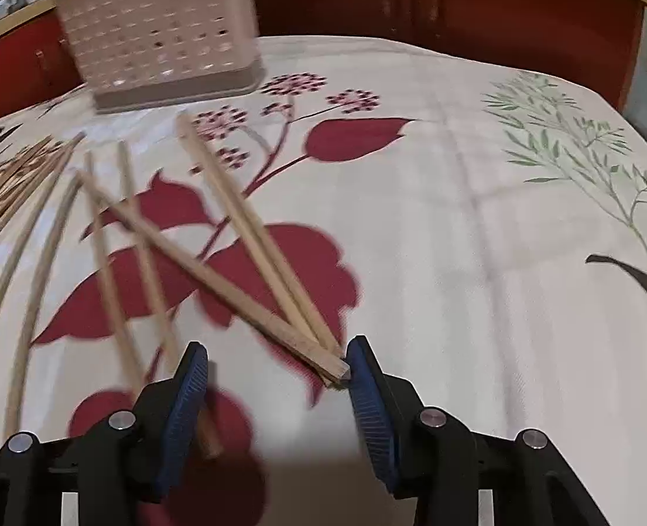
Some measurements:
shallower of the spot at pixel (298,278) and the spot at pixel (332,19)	the spot at pixel (298,278)
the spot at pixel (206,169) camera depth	21.1 cm
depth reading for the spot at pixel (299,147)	22.1 cm
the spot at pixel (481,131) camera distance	23.2 cm
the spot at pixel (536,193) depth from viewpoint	18.8 cm
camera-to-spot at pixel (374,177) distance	19.8 cm
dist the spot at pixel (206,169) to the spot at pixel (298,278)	10.6 cm
